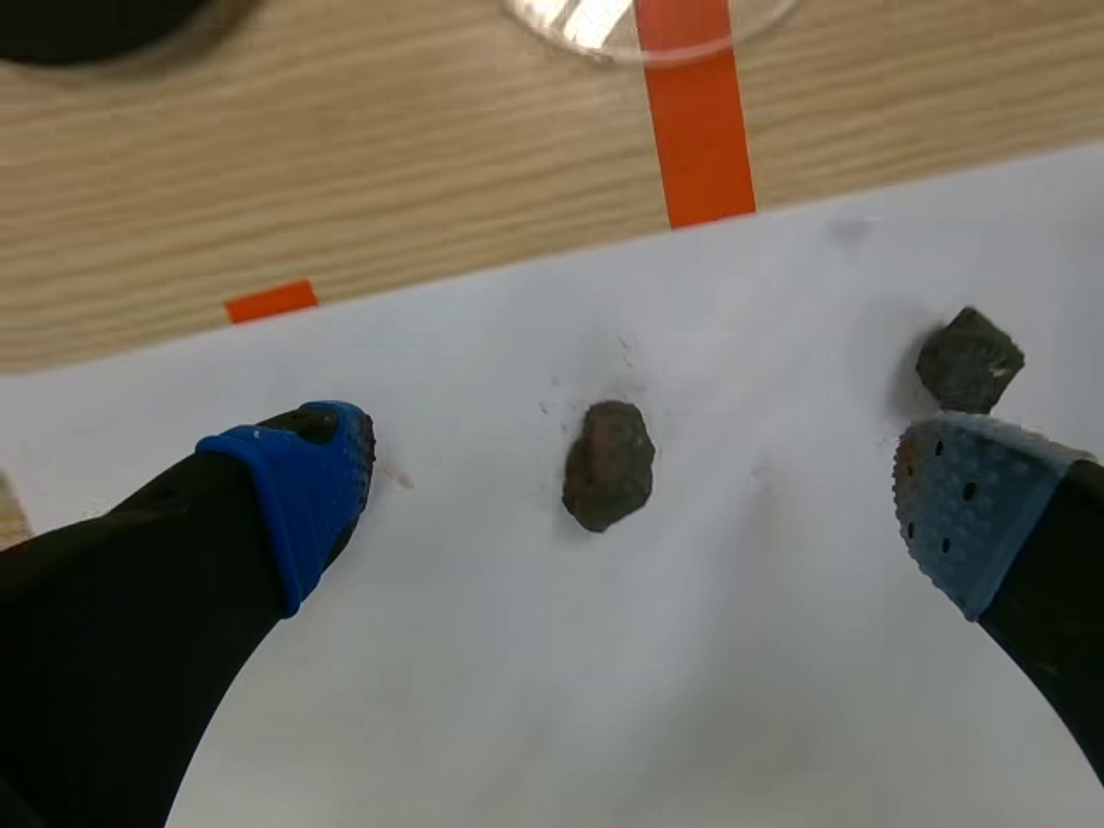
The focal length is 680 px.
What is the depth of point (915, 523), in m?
0.11
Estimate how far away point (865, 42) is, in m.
0.15
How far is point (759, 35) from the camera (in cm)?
14.6
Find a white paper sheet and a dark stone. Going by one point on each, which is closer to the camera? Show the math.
White paper sheet: at (742, 659), depth ~ 18.1 cm
Dark stone: at (972, 361), depth ~ 14.8 cm
Compare the depths: 14.8 < 18.1
Closer to the camera: dark stone
